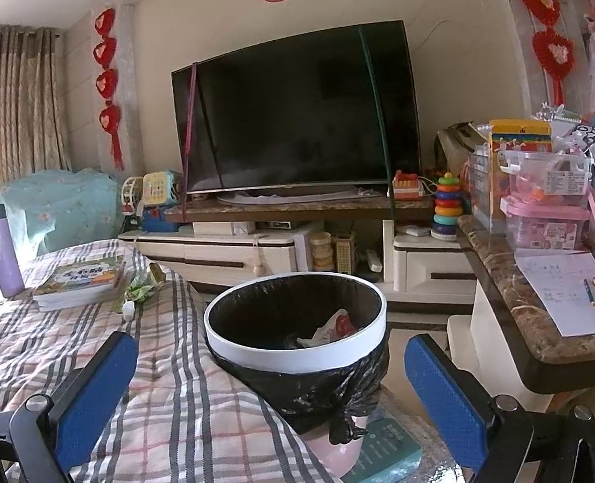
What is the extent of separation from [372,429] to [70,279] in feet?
1.877

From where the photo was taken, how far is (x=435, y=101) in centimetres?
128.4

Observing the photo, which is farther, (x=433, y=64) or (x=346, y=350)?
(x=433, y=64)

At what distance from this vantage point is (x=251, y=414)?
0.228 m

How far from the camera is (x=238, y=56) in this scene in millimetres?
1341

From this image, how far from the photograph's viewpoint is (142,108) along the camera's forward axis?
187.2cm

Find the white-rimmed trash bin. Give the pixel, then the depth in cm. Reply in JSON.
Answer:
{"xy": [296, 327], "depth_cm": 43.9}

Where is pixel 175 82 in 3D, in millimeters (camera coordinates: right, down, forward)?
(-642, -862, 1489)

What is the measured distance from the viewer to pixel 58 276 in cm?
49.3

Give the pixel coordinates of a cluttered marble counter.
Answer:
[576,343]

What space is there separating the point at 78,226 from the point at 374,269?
1645mm

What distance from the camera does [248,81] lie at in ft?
4.495

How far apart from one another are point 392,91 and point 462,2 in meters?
0.690

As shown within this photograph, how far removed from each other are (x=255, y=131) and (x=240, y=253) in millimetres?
580

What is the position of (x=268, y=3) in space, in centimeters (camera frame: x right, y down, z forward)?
(-12.4, -129.2, 139.3)

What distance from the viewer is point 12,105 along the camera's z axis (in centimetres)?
161.8

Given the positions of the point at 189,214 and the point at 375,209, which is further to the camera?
the point at 189,214

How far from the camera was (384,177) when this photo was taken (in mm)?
1308

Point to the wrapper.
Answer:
[144, 285]
